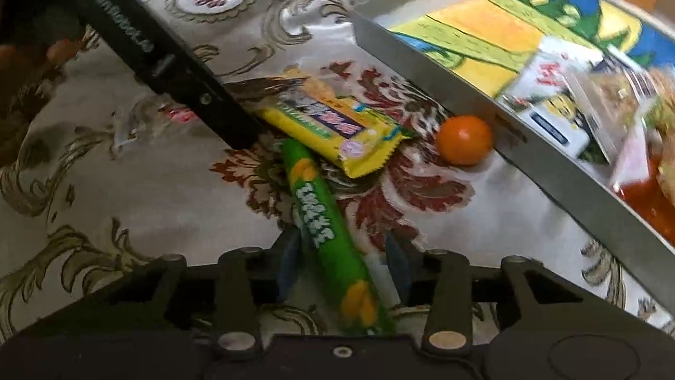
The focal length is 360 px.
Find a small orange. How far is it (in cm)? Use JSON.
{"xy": [465, 138], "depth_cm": 19.3}
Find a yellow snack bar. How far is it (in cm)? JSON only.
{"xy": [348, 132], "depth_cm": 19.8}
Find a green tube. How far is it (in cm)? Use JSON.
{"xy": [350, 289], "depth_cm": 13.1}
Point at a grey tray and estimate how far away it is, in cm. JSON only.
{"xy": [569, 178], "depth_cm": 15.8}
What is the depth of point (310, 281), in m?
0.144
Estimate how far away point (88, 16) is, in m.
0.101
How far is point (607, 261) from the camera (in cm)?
14.6
